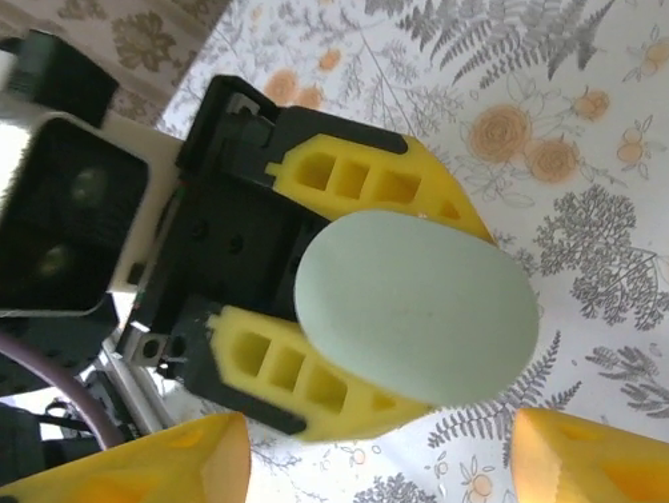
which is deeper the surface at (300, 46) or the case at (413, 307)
the surface at (300, 46)
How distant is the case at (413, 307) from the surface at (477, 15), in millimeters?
312 mm
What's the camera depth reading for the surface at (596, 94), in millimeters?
294 mm
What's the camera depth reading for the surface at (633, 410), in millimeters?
247 mm
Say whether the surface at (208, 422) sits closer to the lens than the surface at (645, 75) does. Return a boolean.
true
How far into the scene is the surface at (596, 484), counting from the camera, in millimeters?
63 mm
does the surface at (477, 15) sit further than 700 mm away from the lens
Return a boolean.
false
